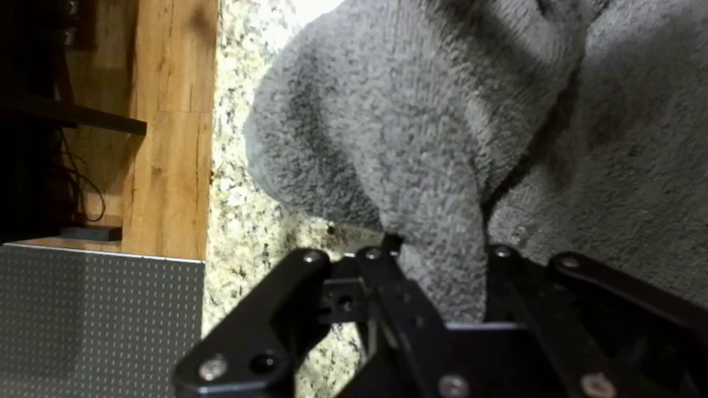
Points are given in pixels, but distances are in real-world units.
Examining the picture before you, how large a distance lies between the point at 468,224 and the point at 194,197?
116.7 centimetres

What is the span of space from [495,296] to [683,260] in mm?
125

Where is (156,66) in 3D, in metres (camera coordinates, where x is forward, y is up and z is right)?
(1.182, 0.391, -0.584)

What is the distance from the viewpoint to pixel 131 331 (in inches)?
47.00

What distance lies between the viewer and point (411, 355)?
0.077 meters

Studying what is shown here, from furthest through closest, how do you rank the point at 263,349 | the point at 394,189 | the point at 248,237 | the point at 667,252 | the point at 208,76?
the point at 208,76 > the point at 248,237 > the point at 667,252 > the point at 394,189 > the point at 263,349

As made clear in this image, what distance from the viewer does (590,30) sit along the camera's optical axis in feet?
0.621

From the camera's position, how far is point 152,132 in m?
1.186

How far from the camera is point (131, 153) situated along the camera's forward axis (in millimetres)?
1196

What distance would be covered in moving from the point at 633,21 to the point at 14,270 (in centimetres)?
161.1

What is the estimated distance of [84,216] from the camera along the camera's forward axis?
1224 millimetres

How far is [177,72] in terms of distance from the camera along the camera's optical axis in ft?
3.850

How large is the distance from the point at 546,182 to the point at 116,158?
1.296m

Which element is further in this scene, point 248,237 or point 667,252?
point 248,237

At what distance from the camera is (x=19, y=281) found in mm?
1242

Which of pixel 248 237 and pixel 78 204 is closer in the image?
pixel 248 237

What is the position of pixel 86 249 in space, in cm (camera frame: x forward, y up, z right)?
(121.9, -14.8, -81.2)
